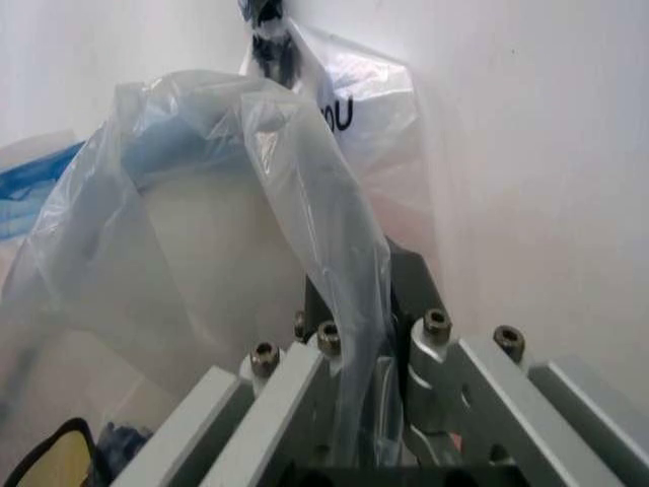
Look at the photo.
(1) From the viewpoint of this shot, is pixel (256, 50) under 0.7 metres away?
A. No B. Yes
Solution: B
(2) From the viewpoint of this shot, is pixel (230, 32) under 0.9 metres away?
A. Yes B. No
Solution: A
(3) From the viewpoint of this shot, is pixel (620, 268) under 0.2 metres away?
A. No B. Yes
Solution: A
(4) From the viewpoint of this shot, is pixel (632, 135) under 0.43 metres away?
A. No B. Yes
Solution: B
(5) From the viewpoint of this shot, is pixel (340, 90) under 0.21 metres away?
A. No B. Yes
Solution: A
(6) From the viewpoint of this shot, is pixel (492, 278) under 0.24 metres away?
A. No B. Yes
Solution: A
